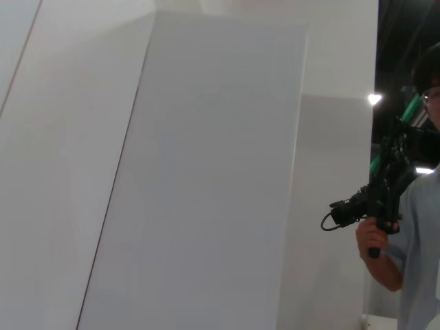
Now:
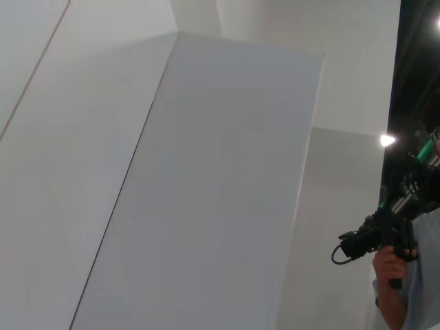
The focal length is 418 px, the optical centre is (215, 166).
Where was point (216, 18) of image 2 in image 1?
out of view
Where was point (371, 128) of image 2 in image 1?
[358, 90]
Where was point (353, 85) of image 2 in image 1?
[338, 48]
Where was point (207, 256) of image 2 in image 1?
[207, 241]
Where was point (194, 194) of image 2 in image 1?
[188, 180]
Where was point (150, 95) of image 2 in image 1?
[134, 82]
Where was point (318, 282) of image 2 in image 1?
[316, 247]
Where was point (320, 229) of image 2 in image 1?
[315, 196]
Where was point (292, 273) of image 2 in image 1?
[290, 241]
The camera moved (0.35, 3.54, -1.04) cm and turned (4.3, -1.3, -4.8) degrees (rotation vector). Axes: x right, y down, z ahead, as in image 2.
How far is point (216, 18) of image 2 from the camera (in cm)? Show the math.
Match in image 1: out of view, so can't triangulate
Estimated depth ≈ 150.7 cm
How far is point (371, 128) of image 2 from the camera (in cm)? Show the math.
Match in image 1: (358, 90)
Lens distortion: small
Without the rotation = (358, 90) rotated by (-4.3, 1.3, 4.8) degrees = (372, 134)
Parallax in y = 134 − 128 = 6 px, too small to triangulate
Estimated depth ≈ 205.1 cm
